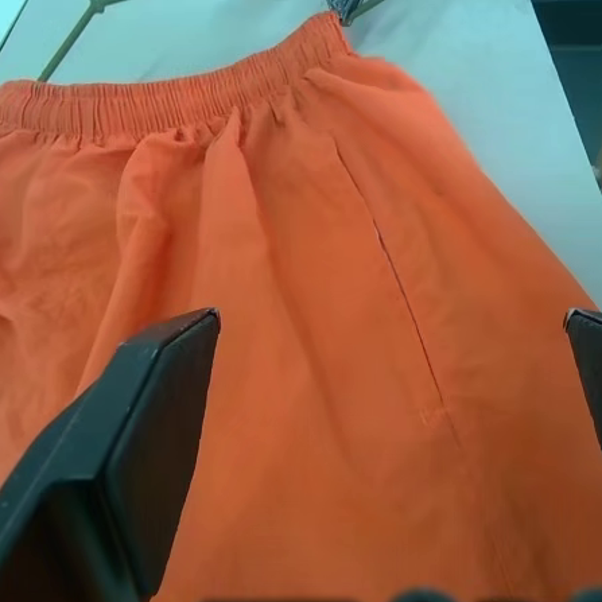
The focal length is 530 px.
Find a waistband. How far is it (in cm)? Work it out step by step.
Pixel: (86, 109)
Edge pixels: (5, 124), (351, 48)
Apparent size = sqrt((351 - 5)**2 + (124 - 48)**2) = 354 px
True size ~ 18.0 cm
Depth = focal length * true size / apparent size = 530 * 18.0 / 354 = 26.9 cm
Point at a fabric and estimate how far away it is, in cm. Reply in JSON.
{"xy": [397, 441], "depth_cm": 16.3}
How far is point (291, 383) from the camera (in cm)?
17.5
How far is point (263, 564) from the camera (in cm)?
15.2
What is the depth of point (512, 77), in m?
0.25
